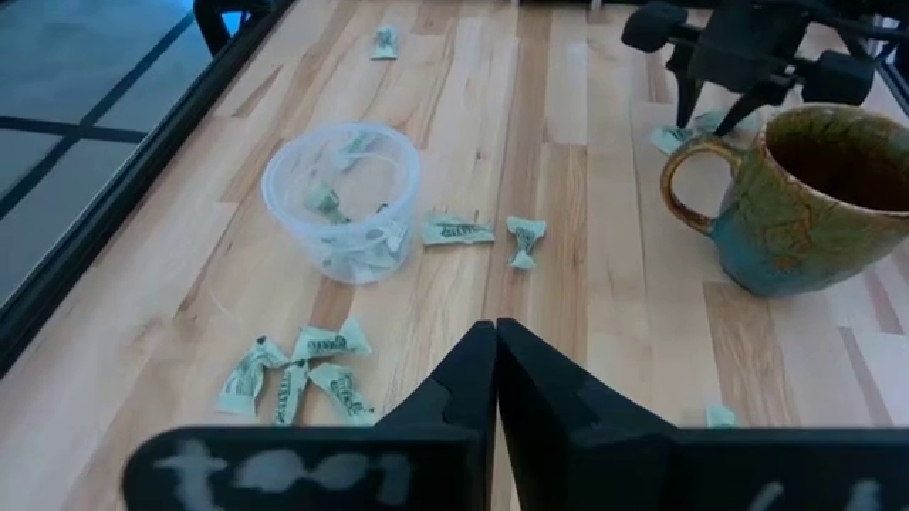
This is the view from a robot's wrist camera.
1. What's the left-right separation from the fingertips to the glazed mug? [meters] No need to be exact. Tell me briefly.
Something like 0.19 m to the right.
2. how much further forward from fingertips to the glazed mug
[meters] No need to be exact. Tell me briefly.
Still 0.16 m.
